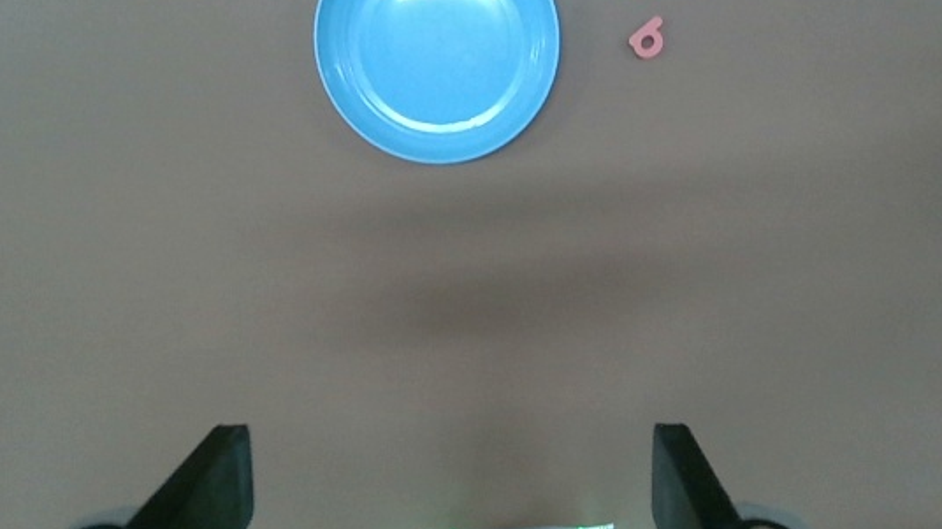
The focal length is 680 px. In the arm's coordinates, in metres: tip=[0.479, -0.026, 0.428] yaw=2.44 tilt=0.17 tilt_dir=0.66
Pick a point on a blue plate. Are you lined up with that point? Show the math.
Blue plate: pixel (434, 11)
Spot straight below the gripper: (502, 127)
Offset right in the image ≈ -0.055 m
Offset up in the image ≈ 0.094 m
Image right, in the arm's axes = (cos(yaw), sin(yaw)) = (cos(2.44), sin(2.44)) = (-0.764, 0.645)
Image up, in the arm's axes = (-sin(yaw), cos(yaw)) = (-0.645, -0.764)
Move = offset right · image right + offset up · image up = -0.055 · (-0.764, 0.645) + 0.094 · (-0.645, -0.764) = (-0.019, -0.107) m
New position = tip + move = (0.479, -0.026) + (-0.019, -0.107) = (0.460, -0.133) m
Length of the move = √((-0.019)² + (-0.107)²) = 0.109 m
Lined up (within 0.02 m)? 0.109 ≥ 0.02, so no
